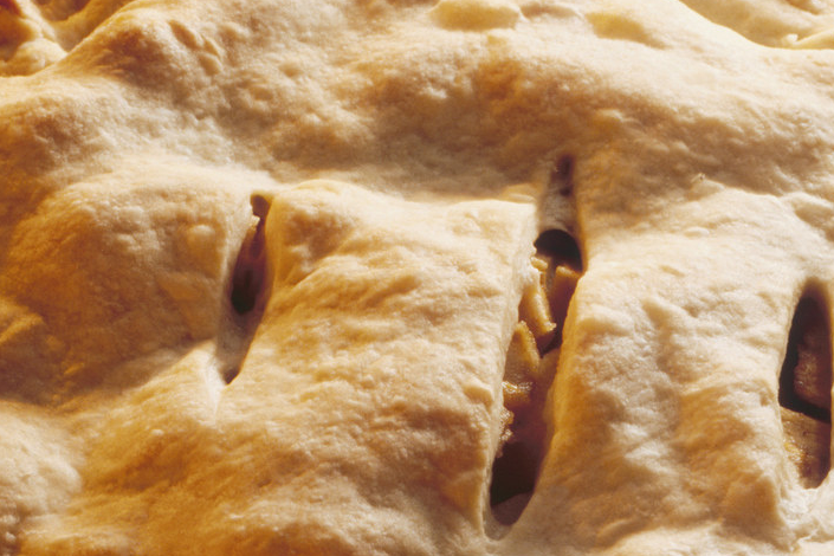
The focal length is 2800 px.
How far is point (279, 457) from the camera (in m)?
0.399
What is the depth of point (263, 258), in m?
0.433
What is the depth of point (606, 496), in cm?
40.4
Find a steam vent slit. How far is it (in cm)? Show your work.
Pixel: (534, 368)
Edges: (505, 522), (561, 226)
Apparent span = √((561 − 505)² + (522 − 226)²) = 301 px
Physical span ≈ 4.5 cm
Depth = focal length × physical span ÷ apparent span = 2800 × 4.5 ÷ 301 = 41.9 cm
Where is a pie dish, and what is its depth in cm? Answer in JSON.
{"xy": [480, 511], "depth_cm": 40.2}
